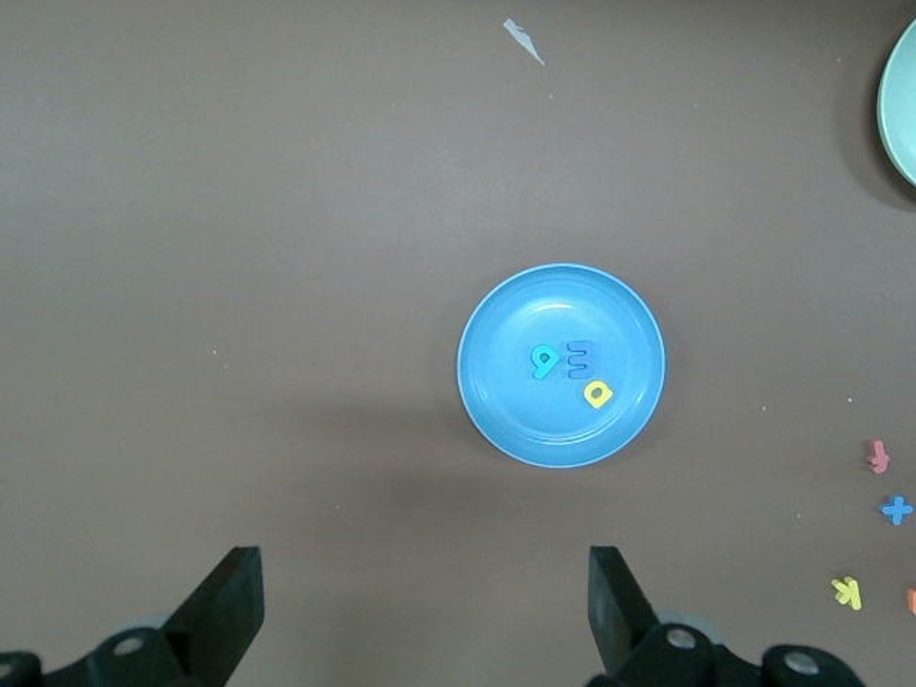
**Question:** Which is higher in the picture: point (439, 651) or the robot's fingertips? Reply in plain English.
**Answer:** The robot's fingertips are higher in the picture.

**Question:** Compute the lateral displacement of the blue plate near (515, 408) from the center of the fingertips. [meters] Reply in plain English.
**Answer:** Centering the tool tip on the blue plate near (515, 408) calls for a sideways translation of 0.062 m right.

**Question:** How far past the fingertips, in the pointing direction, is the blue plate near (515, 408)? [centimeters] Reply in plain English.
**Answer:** Counting only the direction the gripper points, the blue plate near (515, 408) is ahead of the jaw tips by 37.9 cm.

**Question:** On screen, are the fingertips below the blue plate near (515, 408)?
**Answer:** Yes.

